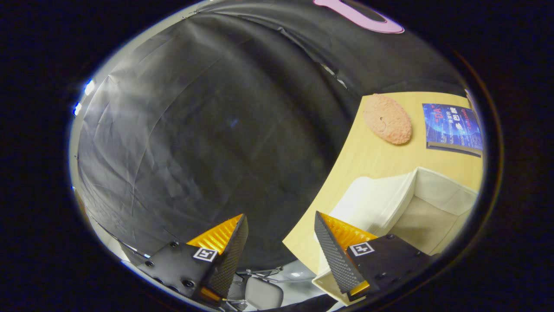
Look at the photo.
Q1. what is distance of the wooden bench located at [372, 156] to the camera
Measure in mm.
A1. 395 millimeters

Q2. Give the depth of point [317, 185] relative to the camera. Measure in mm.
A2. 668 millimeters

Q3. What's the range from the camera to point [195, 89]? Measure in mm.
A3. 357 millimeters

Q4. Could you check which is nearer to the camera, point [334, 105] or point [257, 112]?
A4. Point [257, 112]

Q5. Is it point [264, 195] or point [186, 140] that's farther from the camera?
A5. Point [264, 195]

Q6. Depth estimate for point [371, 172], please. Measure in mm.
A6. 375 millimeters

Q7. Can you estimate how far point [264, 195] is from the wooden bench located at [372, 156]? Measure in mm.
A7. 446 millimeters

